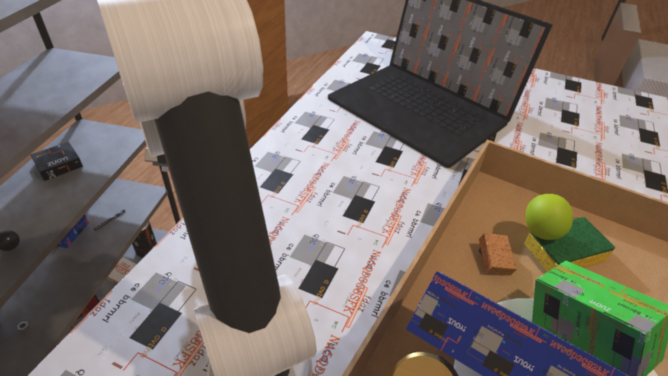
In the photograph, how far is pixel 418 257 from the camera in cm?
63.3

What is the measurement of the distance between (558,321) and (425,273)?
7.74 inches

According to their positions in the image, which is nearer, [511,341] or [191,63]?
[191,63]

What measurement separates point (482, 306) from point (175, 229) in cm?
54.0

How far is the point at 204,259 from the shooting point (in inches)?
16.62

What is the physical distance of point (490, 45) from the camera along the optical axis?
99.2 cm

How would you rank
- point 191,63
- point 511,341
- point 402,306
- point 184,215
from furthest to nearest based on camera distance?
point 402,306 → point 184,215 → point 511,341 → point 191,63

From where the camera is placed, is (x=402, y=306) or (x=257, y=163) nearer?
(x=402, y=306)

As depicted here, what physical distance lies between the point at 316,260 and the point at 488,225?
1.021 ft

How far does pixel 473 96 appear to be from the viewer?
41.61 inches

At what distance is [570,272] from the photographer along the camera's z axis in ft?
1.93

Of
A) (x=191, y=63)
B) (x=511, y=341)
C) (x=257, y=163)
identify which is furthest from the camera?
(x=257, y=163)

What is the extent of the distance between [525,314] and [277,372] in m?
0.37

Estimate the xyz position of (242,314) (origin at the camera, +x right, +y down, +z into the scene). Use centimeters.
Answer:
(-9.0, 12.4, 44.0)

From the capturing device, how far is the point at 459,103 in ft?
3.50

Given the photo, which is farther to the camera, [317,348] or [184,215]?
[317,348]

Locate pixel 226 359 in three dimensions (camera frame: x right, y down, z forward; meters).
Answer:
(-0.105, 0.168, 0.437)

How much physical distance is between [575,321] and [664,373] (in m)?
0.17

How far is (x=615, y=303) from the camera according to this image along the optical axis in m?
0.53

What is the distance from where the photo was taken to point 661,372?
0.60m

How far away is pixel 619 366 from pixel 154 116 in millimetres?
567

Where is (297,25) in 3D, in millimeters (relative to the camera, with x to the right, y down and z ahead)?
(-218, -978, 2698)

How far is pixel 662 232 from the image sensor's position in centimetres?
76.8
